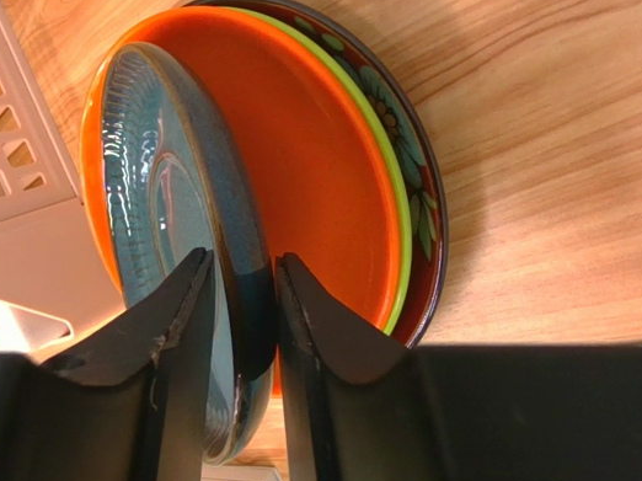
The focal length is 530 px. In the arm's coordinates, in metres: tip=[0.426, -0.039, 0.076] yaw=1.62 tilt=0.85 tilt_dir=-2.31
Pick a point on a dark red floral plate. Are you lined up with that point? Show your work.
Dark red floral plate: at (417, 164)
Where the gripper would land if it went straight down: (309, 225)
Error right in the picture: about 0.032 m
Error up in the picture: about 0.024 m
Picture right, in the arm's axes = (cos(yaw), sin(yaw)) = (cos(1.62), sin(1.62)) = (-0.049, 0.999)
Picture up, in the arm's axes = (-sin(yaw), cos(yaw)) = (-0.999, -0.049)
Move = error right * picture right + error up * picture up = 0.032 * (-0.049, 0.999) + 0.024 * (-0.999, -0.049) = (-0.026, 0.031) m
Target = tip + move = (0.426, -0.039) + (-0.026, 0.031) = (0.400, -0.008) m
Length of the move = sqrt((-0.026)^2 + 0.031^2) = 0.040 m
Lined up (within 0.02 m)? 0.040 >= 0.02, so no
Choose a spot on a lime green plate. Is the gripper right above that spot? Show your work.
Lime green plate: at (401, 202)
Where the gripper would land if it went straight down: (309, 225)
Error right in the picture: about 0.033 m
Error up in the picture: about 0.015 m
Picture right, in the arm's axes = (cos(yaw), sin(yaw)) = (cos(1.62), sin(1.62)) = (-0.049, 0.999)
Picture up, in the arm's axes = (-sin(yaw), cos(yaw)) = (-0.999, -0.049)
Move = error right * picture right + error up * picture up = 0.033 * (-0.049, 0.999) + 0.015 * (-0.999, -0.049) = (-0.017, 0.032) m
Target = tip + move = (0.426, -0.039) + (-0.017, 0.032) = (0.409, -0.007) m
Length of the move = sqrt((-0.017)^2 + 0.032^2) = 0.036 m
Lined up (within 0.02 m)? 0.036 >= 0.02, so no
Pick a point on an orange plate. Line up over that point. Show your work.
Orange plate: at (304, 151)
Where the gripper would land if it went straight down: (309, 225)
Error right in the picture: about -0.003 m
Error up in the picture: about 0.024 m
Picture right, in the arm's axes = (cos(yaw), sin(yaw)) = (cos(1.62), sin(1.62)) = (-0.049, 0.999)
Picture up, in the arm's axes = (-sin(yaw), cos(yaw)) = (-0.999, -0.049)
Move = error right * picture right + error up * picture up = -0.003 * (-0.049, 0.999) + 0.024 * (-0.999, -0.049) = (-0.024, -0.004) m
Target = tip + move = (0.426, -0.039) + (-0.024, -0.004) = (0.402, -0.043) m
Length of the move = sqrt((-0.024)^2 + (-0.004)^2) = 0.024 m
Lined up before the move (within 0.02 m)? 0.024 >= 0.02, so no
